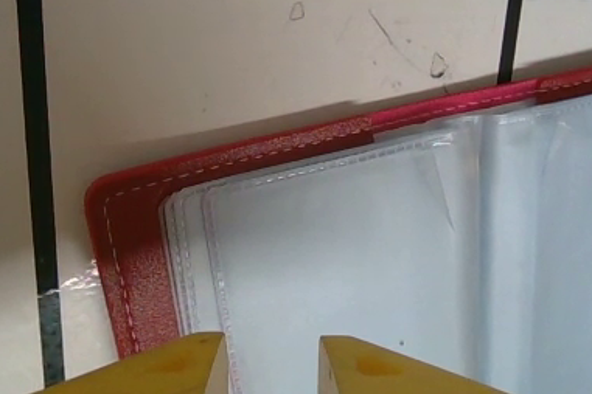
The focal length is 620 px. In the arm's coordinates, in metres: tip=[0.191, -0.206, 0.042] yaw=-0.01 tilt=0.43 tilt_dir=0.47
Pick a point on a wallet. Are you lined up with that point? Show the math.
Wallet: pixel (507, 236)
Where the gripper would land: (208, 267)
Gap right in the image ≈ 0.070 m
Gap up in the image ≈ -0.001 m
Image right, in the arm's axes = (cos(yaw), sin(yaw)) = (cos(-0.01), sin(-0.01)) = (1.000, -0.010)
Image up, in the arm's axes = (-sin(yaw), cos(yaw)) = (0.010, 1.000)
Move = gap right * image right + gap up * image up = 0.070 * (1.000, -0.010) + (-0.001) * (0.010, 1.000) = (0.070, -0.002) m
Target = tip + move = (0.191, -0.206) + (0.070, -0.002) = (0.261, -0.208) m
Length of the move = sqrt(0.070^2 + (-0.002)^2) = 0.070 m
Lined up (within 0.02 m)? 0.070 >= 0.02, so no
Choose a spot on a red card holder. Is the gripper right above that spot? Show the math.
Red card holder: pixel (123, 199)
Where the gripper would land: (208, 267)
Gap right in the image ≈ -0.016 m
Gap up in the image ≈ 0.018 m
Image right, in the arm's axes = (cos(yaw), sin(yaw)) = (cos(-0.01), sin(-0.01)) = (1.000, -0.010)
Image up, in the arm's axes = (-sin(yaw), cos(yaw)) = (0.010, 1.000)
Move = gap right * image right + gap up * image up = -0.016 * (1.000, -0.010) + 0.018 * (0.010, 1.000) = (-0.016, 0.018) m
Target = tip + move = (0.191, -0.206) + (-0.016, 0.018) = (0.175, -0.188) m
Length of the move = sqrt((-0.016)^2 + 0.018^2) = 0.024 m
Lined up (within 0.02 m)? 0.024 >= 0.02, so no
